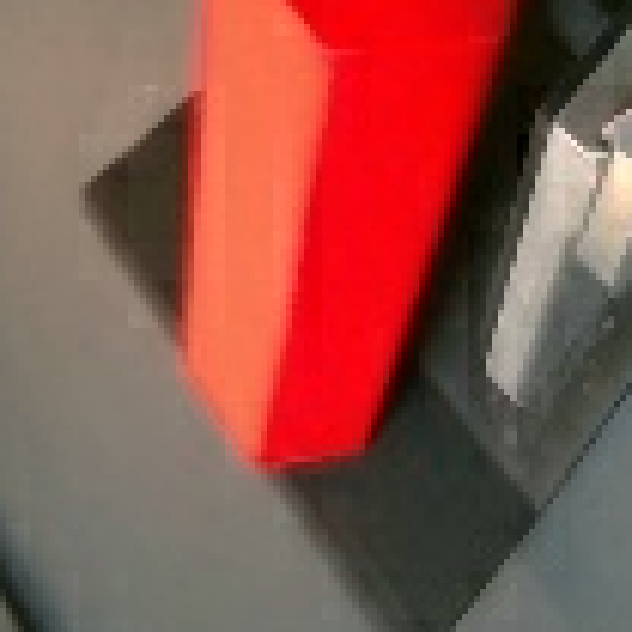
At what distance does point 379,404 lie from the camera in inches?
8.13

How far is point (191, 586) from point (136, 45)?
4.73 inches

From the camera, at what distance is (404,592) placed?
0.683 feet

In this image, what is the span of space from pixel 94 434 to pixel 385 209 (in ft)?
0.544

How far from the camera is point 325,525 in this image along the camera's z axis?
8.34 inches

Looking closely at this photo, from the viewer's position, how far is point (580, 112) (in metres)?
0.111

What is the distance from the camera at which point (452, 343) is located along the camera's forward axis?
22.4 cm

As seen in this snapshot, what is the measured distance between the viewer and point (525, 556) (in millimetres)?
228

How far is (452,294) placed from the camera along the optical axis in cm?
22.3

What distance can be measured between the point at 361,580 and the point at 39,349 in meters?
0.142

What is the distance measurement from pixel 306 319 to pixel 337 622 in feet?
0.338

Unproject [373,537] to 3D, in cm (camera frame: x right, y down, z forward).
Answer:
(1.2, 3.7, 21.2)

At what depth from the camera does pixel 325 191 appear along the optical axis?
14.8 cm

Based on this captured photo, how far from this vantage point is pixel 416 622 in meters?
0.206

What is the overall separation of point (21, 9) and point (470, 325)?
16.5cm

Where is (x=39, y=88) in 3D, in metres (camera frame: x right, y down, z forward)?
(-0.087, -0.054, 0.292)

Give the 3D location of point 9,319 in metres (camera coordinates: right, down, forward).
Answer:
(-0.102, 0.001, 0.310)
